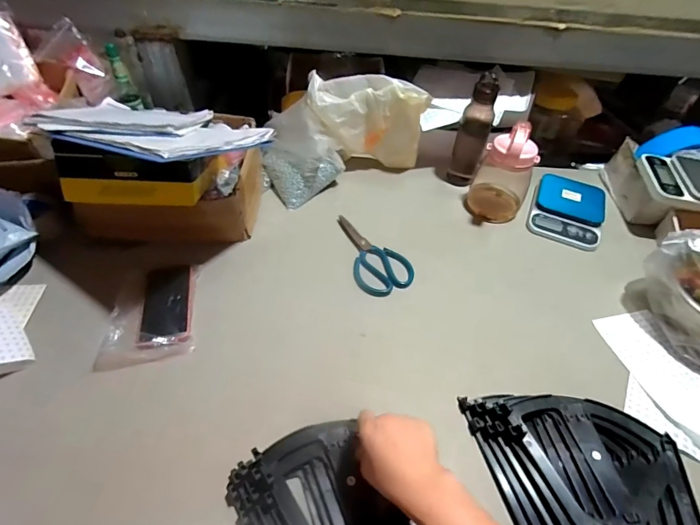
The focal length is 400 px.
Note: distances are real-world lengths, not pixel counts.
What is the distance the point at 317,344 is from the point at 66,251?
50.6 centimetres

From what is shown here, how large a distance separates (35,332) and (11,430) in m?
0.157

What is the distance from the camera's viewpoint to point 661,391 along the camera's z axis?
2.064 ft

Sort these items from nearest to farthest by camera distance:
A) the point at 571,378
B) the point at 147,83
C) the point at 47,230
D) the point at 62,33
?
the point at 571,378 < the point at 47,230 < the point at 62,33 < the point at 147,83

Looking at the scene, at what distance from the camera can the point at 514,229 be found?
0.882 metres

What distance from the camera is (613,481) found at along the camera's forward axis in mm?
502

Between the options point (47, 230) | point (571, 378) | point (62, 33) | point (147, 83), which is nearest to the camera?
point (571, 378)

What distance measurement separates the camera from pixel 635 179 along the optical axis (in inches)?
36.52

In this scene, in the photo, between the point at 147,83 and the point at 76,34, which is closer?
the point at 76,34

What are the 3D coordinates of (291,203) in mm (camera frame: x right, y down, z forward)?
(-127, -130, 874)

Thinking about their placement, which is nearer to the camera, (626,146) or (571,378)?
(571,378)

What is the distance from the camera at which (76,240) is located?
29.61 inches

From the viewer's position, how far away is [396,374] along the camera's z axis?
63.5cm

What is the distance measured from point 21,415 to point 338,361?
1.457ft

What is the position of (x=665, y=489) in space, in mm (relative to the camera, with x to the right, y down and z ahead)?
(395, 284, 501)

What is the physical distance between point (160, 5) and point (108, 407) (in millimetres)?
744

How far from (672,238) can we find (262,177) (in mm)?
793

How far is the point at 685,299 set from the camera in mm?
653

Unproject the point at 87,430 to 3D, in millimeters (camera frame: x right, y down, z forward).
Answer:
(-358, 229, 544)

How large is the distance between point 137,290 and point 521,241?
0.759m

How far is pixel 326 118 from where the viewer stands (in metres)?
0.858

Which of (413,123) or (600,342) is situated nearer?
(600,342)

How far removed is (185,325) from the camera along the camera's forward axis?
641 mm
